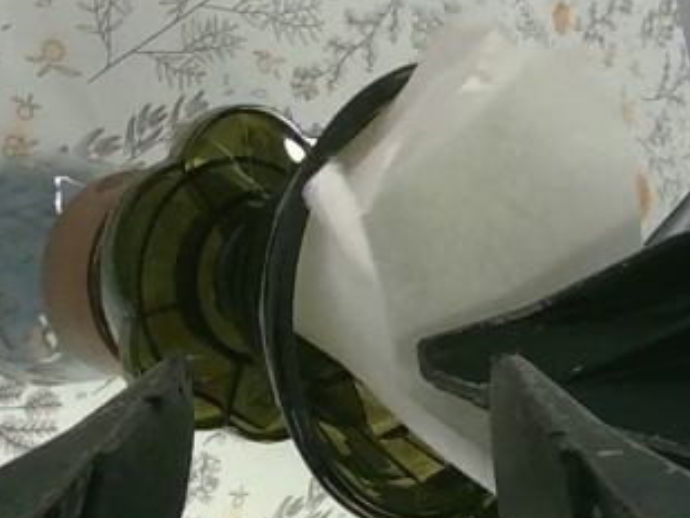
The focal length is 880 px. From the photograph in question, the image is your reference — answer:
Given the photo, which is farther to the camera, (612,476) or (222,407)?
(222,407)

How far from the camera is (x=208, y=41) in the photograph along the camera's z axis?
1.309ft

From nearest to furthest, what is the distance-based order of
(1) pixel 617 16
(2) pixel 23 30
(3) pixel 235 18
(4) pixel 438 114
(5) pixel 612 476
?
1. (5) pixel 612 476
2. (4) pixel 438 114
3. (2) pixel 23 30
4. (3) pixel 235 18
5. (1) pixel 617 16

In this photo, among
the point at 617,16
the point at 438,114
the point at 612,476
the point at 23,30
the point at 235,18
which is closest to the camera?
the point at 612,476

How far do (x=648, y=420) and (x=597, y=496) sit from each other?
9.9 cm

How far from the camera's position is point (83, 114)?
0.358m

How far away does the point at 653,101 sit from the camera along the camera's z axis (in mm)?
693

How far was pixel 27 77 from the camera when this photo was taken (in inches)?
13.42

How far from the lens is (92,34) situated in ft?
1.180

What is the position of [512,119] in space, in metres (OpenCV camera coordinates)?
(0.039, -0.033, 0.205)

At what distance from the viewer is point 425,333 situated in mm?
207

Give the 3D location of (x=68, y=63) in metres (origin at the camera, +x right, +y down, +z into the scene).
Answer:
(-0.112, -0.079, 0.353)

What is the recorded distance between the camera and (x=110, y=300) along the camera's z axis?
231 millimetres

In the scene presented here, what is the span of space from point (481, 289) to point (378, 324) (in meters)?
0.028

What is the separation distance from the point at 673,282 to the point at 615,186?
2.9 centimetres

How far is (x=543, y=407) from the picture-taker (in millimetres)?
119

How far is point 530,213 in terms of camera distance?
21.1 cm

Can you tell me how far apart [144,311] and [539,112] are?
11.1 centimetres

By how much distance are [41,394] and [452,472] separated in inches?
7.42

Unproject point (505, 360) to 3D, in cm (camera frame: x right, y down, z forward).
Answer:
(2.6, 1.7, 14.4)

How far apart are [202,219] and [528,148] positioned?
0.287ft

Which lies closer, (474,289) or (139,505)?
(139,505)

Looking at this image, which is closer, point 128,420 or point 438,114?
point 128,420
